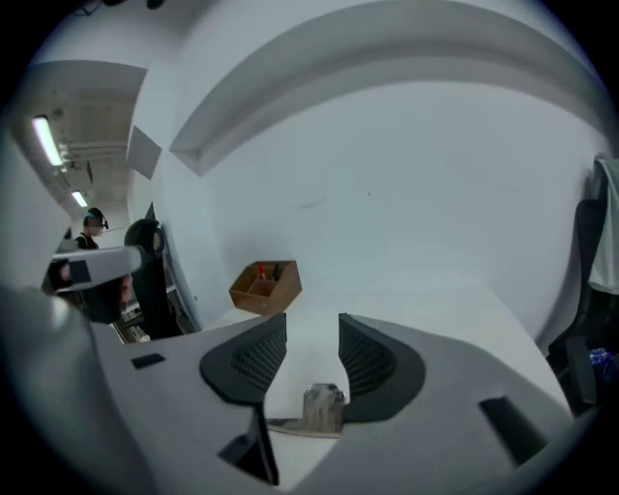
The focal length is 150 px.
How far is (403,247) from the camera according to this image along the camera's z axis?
1.118ft

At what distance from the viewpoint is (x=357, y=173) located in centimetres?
34.4

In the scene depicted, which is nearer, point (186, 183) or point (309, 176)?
point (309, 176)

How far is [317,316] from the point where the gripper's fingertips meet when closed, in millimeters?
304

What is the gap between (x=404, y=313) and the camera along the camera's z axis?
0.995 ft

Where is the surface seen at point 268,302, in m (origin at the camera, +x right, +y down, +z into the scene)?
(-0.113, 0.158, 0.369)

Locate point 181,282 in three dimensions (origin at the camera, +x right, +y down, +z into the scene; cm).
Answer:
(-67.5, 20.6, 60.3)

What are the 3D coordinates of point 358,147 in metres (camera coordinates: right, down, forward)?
(0.123, -0.246, 0.324)

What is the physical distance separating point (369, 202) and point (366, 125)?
204 millimetres

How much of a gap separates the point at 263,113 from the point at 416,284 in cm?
73.1

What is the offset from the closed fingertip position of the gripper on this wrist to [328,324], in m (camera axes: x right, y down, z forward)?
(0.052, 0.151, 0.232)

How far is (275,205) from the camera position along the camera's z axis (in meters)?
0.471

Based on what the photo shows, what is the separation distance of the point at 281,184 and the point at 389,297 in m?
0.471

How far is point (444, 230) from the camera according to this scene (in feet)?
0.936

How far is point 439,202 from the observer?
0.277 m

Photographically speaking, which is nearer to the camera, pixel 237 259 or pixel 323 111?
pixel 323 111

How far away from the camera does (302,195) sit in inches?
16.66

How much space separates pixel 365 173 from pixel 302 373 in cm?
46.9

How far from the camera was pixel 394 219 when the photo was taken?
33.6 centimetres

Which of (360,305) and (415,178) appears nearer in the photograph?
(415,178)

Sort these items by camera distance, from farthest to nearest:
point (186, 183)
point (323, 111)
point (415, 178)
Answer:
point (186, 183) → point (323, 111) → point (415, 178)

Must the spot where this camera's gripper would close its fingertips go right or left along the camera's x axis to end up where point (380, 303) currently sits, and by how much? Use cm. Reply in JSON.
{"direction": "right", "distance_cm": 20.0}

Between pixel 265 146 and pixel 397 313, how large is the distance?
63.4 cm

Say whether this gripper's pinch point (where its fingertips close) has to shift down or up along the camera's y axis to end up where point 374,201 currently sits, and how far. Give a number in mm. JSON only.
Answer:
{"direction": "up", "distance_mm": 159}

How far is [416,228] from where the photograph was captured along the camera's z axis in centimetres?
31.6

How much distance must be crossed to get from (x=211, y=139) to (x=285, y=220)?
0.573 m

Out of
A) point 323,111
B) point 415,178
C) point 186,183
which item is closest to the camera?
point 415,178
